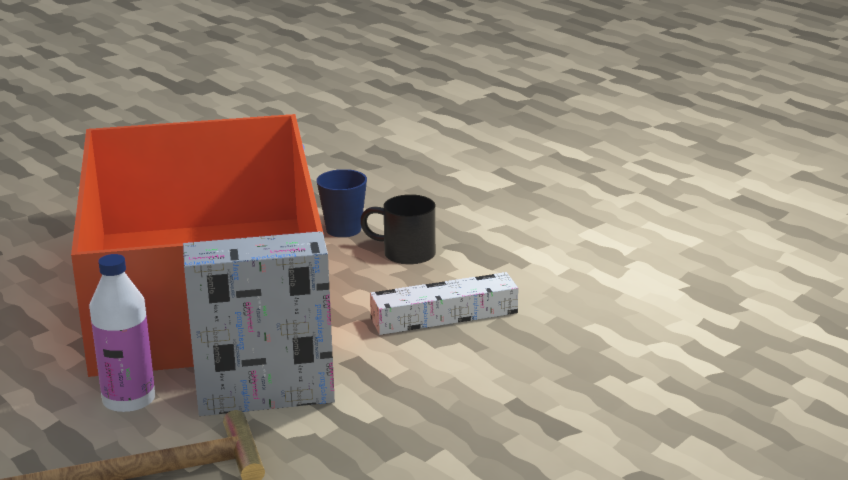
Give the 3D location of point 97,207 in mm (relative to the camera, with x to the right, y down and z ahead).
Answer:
(-467, -46, 2018)

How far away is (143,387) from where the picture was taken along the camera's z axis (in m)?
1.68

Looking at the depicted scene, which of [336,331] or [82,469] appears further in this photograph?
[336,331]

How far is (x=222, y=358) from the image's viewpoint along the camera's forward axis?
5.369 ft

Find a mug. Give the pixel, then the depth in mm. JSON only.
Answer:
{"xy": [405, 228], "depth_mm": 1980}

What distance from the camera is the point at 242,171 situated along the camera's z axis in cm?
208.6

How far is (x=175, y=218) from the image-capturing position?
210.1cm

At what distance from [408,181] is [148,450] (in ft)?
2.59

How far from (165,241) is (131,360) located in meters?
0.45

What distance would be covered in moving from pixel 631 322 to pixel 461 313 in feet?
0.73

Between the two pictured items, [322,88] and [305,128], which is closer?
[305,128]

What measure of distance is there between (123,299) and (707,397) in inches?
27.53

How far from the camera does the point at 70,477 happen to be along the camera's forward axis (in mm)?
1528

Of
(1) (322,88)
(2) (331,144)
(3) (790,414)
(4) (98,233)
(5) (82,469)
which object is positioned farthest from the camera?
(1) (322,88)

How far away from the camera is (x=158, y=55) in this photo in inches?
110.85

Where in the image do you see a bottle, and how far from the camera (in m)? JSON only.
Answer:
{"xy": [121, 339], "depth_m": 1.634}

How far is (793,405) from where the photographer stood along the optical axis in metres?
1.67

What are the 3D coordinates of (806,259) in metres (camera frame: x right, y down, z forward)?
(0.544, 0.028, 2.006)

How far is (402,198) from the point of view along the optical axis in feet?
6.68
